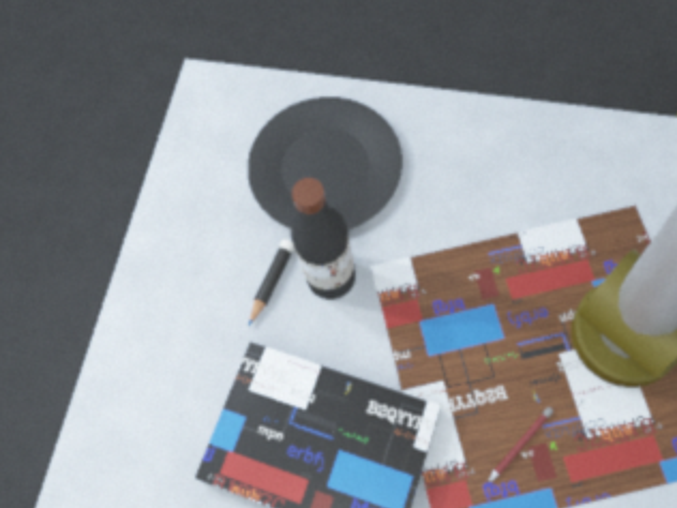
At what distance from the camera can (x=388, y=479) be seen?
832 millimetres

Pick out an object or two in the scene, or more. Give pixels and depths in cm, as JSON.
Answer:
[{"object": "bottle", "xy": [322, 243], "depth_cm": 80.0}, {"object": "plate", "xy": [326, 153], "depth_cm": 101.3}, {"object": "box", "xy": [320, 446], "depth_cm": 85.0}, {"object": "marker", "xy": [271, 279], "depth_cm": 94.1}]

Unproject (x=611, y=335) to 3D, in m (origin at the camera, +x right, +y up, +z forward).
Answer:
(0.278, -0.082, 0.801)

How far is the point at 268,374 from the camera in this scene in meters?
0.884

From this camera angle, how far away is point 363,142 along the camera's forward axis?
39.90 inches

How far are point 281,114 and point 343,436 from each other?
0.424m

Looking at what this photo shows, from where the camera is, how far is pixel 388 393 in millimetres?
864

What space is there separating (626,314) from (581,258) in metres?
0.176

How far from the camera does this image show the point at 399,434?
847 millimetres

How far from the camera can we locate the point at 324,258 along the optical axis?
32.23 inches

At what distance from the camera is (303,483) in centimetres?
83.8

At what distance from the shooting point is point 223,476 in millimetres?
847

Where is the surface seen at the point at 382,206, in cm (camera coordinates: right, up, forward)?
(5.4, 5.9, 96.6)
